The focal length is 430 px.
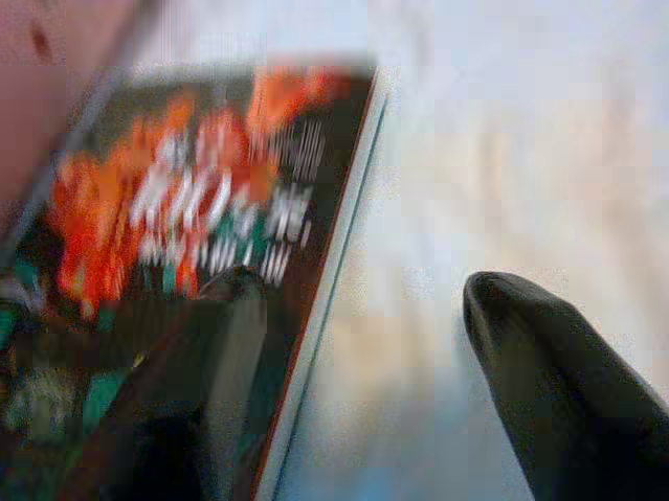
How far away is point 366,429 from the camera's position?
112 millimetres

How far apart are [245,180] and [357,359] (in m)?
0.079

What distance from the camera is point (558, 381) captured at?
0.214 ft

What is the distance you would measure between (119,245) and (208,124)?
60mm

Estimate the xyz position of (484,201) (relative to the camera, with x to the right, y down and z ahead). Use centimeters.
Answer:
(4.8, -1.6, 13.6)

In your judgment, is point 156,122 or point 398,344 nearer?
point 398,344

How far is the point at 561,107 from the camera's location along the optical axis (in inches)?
5.71

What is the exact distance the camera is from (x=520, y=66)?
0.157 metres

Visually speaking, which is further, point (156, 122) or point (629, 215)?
point (156, 122)

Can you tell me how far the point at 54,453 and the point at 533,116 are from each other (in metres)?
0.191

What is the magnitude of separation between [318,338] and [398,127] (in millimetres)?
84

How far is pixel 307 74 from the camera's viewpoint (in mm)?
175

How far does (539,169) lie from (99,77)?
0.208 meters

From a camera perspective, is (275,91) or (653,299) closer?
(653,299)

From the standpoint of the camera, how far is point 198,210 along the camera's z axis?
159 mm

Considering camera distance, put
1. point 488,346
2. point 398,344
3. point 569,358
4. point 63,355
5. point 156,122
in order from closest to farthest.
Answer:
point 569,358 < point 488,346 < point 398,344 < point 63,355 < point 156,122

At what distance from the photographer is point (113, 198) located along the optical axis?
17.4 centimetres

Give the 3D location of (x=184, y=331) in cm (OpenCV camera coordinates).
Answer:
(-2.5, 1.4, 7.2)

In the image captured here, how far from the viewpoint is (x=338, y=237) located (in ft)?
0.454

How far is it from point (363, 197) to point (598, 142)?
0.251 feet

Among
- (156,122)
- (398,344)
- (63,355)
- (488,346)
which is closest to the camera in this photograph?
(488,346)

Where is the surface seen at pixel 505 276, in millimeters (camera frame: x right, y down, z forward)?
(41, 6, 103)

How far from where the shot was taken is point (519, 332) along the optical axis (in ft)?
0.251
